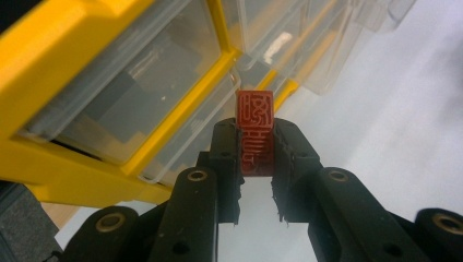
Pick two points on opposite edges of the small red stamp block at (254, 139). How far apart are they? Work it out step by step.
Real span ~ 3.9 cm
Edge pixels: (254, 91), (254, 175)
Apparent span = 175 - 91 = 84 px
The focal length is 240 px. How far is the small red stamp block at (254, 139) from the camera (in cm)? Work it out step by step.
Depth = focal length * real span / apparent span = 240 * 3.9 / 84 = 11.1 cm
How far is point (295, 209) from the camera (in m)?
0.08
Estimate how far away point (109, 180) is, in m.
0.15
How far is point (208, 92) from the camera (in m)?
0.19
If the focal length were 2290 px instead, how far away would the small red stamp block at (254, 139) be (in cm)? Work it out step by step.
Depth = focal length * real span / apparent span = 2290 * 3.9 / 84 = 106.3 cm
